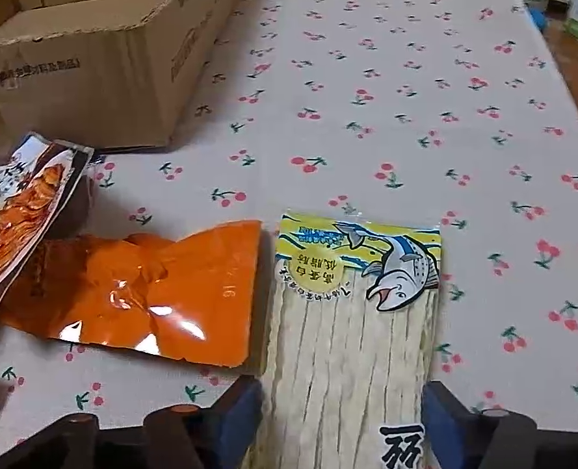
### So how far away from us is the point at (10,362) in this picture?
~18.0 centimetres.

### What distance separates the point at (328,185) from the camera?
~24.0 centimetres.

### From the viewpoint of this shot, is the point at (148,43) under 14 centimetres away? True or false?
False.

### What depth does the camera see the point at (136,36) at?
~20.8 centimetres.

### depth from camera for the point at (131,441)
~8.9 centimetres.

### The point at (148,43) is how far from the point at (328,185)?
~11.4 centimetres.

